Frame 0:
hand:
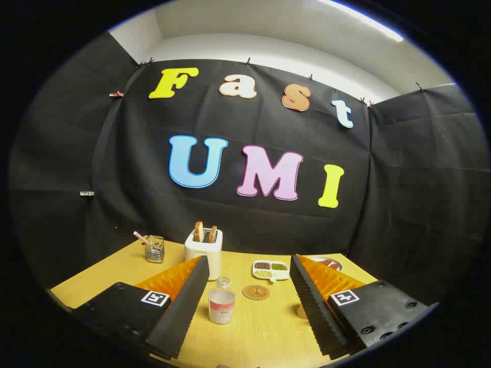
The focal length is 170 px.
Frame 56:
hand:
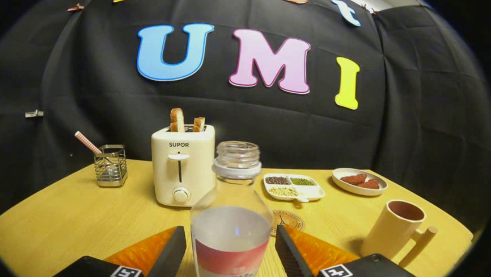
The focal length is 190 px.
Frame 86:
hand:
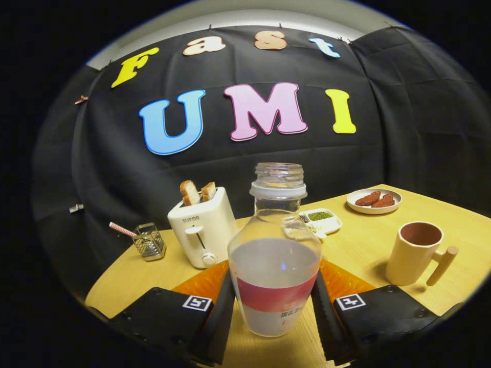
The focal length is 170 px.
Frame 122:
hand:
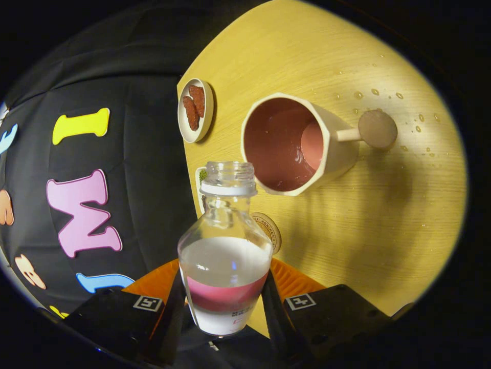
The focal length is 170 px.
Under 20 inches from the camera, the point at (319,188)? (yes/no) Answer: yes
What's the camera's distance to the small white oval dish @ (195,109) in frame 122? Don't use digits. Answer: fifteen inches
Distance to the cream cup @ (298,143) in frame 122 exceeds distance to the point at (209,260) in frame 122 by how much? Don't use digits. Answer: four inches
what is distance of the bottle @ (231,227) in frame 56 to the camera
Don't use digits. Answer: four inches
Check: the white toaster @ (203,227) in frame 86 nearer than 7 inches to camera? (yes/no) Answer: no
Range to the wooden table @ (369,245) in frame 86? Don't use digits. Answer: ten inches
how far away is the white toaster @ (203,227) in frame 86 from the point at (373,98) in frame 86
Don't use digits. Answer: forty-seven inches
